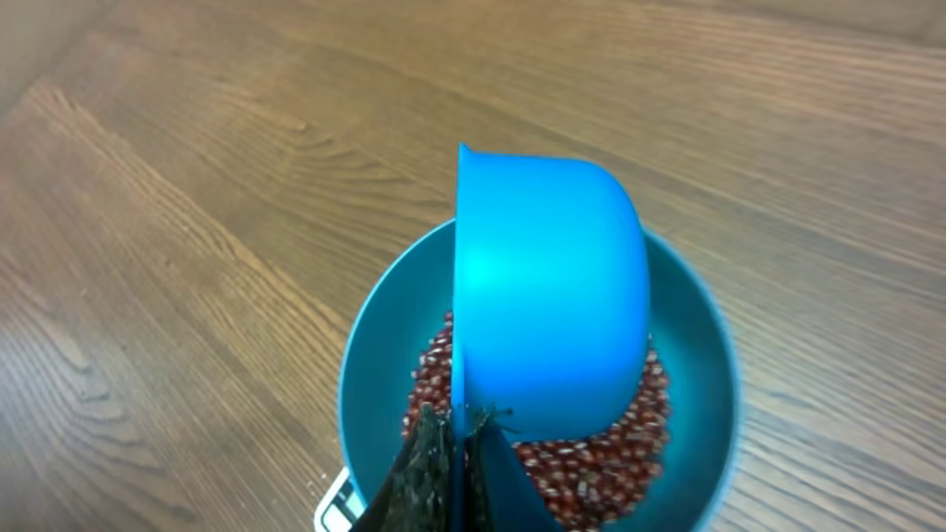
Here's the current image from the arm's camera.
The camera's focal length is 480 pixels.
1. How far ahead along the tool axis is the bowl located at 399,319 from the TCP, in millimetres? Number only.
145
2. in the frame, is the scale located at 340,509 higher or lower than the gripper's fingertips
lower
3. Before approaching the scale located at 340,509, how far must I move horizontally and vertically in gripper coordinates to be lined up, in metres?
0.077 left, 0.180 down
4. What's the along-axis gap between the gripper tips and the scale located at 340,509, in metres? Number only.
0.125
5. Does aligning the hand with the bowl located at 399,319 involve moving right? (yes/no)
no
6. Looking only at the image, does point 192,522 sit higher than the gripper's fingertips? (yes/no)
no
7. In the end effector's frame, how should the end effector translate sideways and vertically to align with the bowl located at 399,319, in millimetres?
37 left, 60 down
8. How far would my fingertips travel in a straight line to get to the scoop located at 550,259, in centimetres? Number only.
4.2
